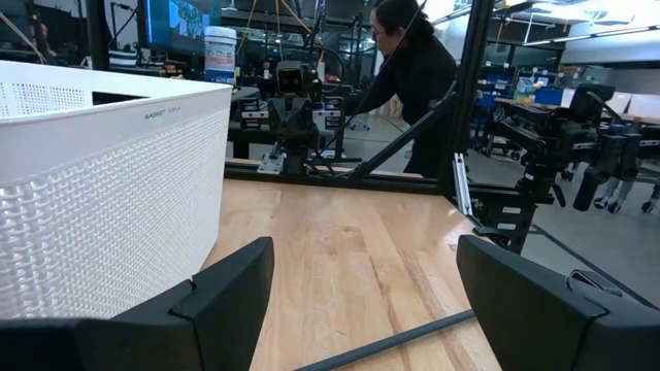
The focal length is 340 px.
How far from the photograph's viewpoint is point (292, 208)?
25.01 inches

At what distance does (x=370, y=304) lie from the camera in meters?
0.39

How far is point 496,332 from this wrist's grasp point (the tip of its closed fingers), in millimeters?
44

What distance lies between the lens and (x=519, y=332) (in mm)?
76

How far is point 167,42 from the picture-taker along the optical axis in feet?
3.50

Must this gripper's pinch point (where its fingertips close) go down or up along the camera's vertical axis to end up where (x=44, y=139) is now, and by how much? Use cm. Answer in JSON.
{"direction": "up", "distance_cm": 3.9}

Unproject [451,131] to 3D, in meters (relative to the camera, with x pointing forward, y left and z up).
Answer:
(0.770, -0.274, 0.134)

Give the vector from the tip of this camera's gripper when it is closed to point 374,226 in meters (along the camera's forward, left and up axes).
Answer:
(0.493, -0.066, -0.048)

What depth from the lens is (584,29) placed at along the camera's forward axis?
4.95 meters

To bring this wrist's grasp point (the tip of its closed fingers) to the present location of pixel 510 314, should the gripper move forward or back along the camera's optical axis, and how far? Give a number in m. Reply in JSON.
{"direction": "back", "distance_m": 0.031}

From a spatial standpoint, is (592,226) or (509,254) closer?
(509,254)

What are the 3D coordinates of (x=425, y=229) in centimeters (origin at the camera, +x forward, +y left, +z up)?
(61.0, -16.9, -7.3)

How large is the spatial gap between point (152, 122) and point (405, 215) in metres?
0.52

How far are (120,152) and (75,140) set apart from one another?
3.9 centimetres

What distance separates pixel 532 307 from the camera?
0.07 m

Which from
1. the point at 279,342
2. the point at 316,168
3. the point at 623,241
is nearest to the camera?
the point at 279,342

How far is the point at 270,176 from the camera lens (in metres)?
0.77

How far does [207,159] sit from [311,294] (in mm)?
198

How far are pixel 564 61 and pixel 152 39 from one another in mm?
6143

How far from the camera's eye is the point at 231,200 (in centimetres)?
64.3

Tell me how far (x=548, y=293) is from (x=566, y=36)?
6597mm

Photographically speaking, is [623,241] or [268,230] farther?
[623,241]

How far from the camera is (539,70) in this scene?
5308 millimetres

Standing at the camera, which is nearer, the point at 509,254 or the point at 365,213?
the point at 509,254

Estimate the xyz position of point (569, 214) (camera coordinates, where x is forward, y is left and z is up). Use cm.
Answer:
(364.2, -261.2, -28.3)

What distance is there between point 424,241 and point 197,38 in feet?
3.93

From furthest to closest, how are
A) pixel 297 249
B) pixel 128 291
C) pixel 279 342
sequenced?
1. pixel 297 249
2. pixel 279 342
3. pixel 128 291
